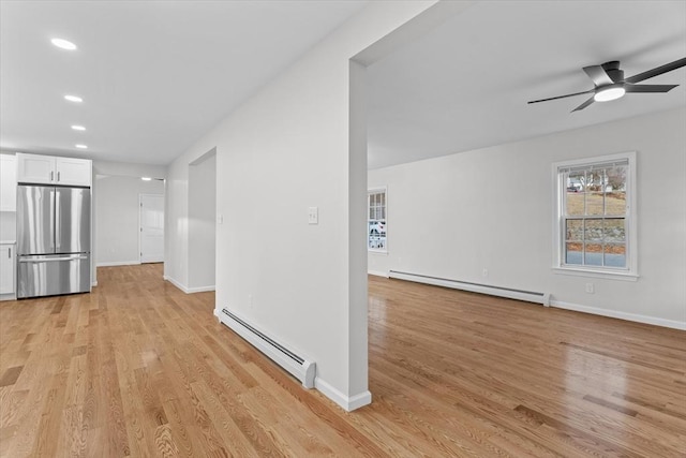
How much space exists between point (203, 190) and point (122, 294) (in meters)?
2.28

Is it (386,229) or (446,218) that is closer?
(446,218)

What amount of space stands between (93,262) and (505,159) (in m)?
8.11

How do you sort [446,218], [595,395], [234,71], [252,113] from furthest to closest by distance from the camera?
[446,218]
[252,113]
[234,71]
[595,395]

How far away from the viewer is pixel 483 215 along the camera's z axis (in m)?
5.98

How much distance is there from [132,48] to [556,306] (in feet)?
19.5

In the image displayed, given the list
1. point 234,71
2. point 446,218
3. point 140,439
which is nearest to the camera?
point 140,439

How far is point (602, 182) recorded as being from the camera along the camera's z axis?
4.67 metres

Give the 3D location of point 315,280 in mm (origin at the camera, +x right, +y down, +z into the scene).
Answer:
(-204, 384, 2508)

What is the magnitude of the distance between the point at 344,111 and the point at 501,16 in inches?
48.0

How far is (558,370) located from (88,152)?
776 centimetres

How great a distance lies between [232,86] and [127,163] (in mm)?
5295

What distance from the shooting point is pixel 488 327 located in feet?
13.1

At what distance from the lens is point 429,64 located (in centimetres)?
291

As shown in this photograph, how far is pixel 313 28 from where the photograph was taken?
2.34 meters

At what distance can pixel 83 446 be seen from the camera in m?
1.81

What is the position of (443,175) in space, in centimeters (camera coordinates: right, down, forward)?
(199, -106, 666)

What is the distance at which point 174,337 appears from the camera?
3.60m

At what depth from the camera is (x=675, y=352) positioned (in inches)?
127

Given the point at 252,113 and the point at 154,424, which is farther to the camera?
the point at 252,113

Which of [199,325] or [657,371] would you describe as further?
[199,325]

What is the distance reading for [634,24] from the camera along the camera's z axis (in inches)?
92.0

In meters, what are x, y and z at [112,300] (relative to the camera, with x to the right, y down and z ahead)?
(-3.70, 1.15, 5.38)
